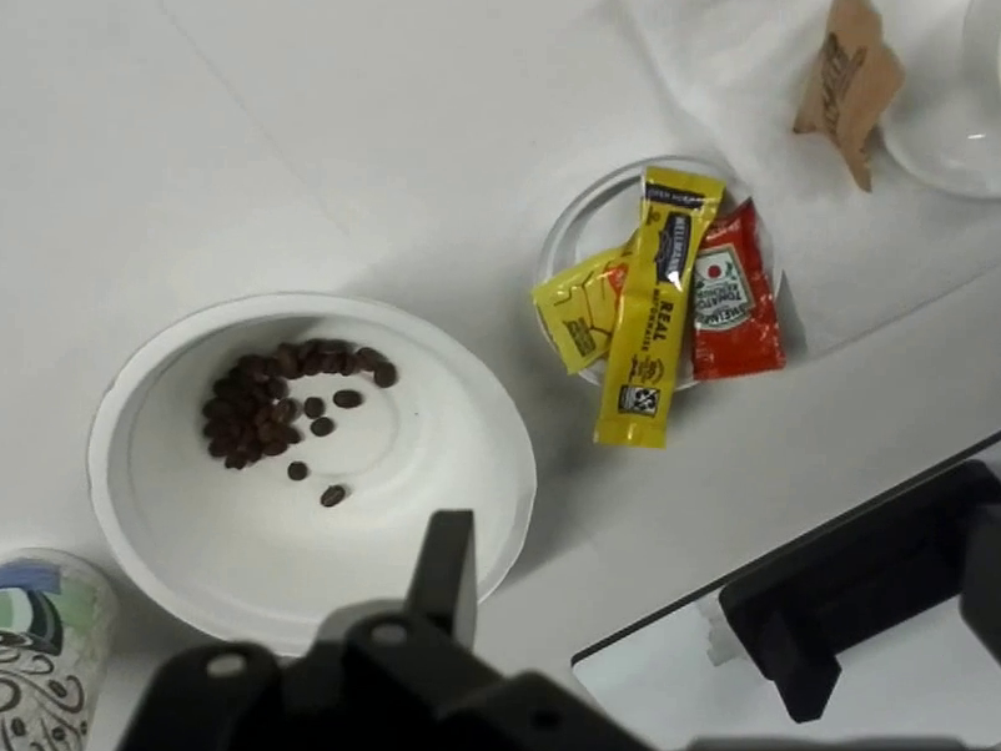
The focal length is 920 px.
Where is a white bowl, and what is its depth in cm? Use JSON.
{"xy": [247, 549], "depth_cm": 35.4}
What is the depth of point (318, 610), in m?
0.359
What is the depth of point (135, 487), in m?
0.326
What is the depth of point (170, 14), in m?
0.292
